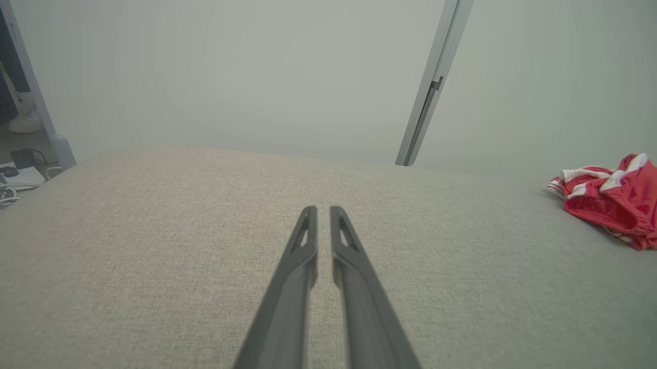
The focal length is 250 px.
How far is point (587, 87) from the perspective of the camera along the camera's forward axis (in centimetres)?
70.2

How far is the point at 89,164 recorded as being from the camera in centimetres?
34.1

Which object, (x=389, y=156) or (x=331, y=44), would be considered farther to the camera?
(x=389, y=156)

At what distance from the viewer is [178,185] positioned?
0.31m

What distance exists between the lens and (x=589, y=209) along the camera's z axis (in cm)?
37.2

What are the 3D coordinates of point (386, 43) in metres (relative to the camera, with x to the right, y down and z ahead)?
(0.138, -0.366, 0.608)

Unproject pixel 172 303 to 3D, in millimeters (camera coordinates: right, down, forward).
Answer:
(-114, 79, 180)

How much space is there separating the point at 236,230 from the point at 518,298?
271 mm

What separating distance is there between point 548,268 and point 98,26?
2.958 ft

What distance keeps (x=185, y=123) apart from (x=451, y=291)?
0.72 metres

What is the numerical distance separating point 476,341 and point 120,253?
29.6 cm

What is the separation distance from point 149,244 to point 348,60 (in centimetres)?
58.5

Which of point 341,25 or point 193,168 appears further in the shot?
point 341,25

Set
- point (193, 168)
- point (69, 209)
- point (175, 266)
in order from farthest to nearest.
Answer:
point (193, 168), point (69, 209), point (175, 266)

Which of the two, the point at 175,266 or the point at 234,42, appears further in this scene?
the point at 234,42

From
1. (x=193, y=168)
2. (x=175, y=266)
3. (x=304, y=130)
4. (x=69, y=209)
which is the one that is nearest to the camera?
(x=175, y=266)

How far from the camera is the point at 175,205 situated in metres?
0.27

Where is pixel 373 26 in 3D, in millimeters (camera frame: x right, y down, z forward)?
(104, -393, 585)

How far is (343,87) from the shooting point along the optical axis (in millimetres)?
651

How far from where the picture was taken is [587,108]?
0.73 metres

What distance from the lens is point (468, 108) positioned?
0.72 metres

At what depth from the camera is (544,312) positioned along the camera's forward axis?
8.50 inches

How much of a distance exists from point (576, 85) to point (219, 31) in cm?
97.0
